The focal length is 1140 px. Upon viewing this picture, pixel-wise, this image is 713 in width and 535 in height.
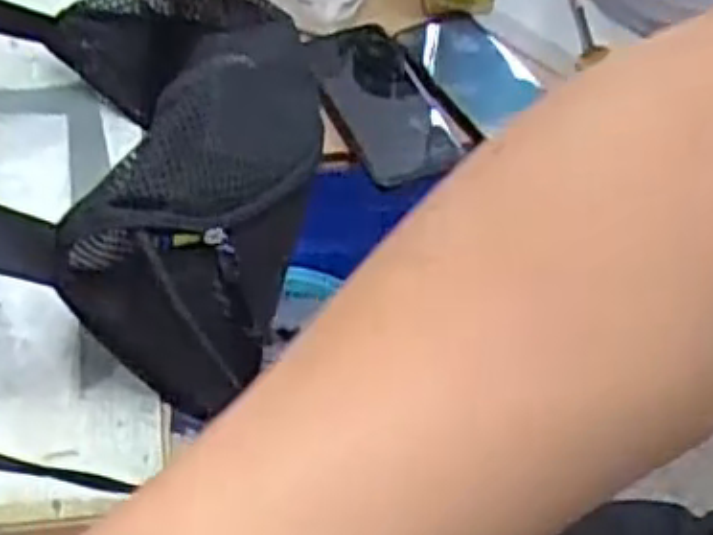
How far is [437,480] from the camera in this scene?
215mm

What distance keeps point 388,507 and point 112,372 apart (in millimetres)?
274

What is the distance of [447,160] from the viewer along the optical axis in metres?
0.858

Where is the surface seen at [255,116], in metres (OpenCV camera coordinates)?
(-0.042, -0.063, 0.477)

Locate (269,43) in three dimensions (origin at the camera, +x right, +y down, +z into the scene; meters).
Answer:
(-0.037, -0.096, 0.491)

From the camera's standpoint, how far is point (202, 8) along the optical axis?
21.44 inches

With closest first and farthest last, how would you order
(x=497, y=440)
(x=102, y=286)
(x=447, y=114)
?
(x=497, y=440) < (x=102, y=286) < (x=447, y=114)

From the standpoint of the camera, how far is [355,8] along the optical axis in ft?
2.955

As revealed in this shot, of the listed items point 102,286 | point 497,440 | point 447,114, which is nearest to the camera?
point 497,440

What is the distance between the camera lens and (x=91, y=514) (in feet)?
1.449

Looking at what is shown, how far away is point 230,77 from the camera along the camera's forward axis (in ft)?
1.544

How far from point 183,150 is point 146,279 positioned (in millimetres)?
80

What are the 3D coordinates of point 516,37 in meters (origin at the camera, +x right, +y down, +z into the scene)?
(0.131, -0.188, 0.947)

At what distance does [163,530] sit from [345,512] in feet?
0.112

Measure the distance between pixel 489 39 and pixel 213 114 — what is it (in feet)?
1.701

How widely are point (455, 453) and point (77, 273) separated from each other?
0.229 meters

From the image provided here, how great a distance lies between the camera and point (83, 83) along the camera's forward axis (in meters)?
0.543

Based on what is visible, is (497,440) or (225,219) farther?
(225,219)

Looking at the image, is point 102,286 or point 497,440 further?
point 102,286

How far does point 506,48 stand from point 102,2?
48.2cm

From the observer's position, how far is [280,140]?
48.2 cm

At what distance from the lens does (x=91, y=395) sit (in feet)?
1.529
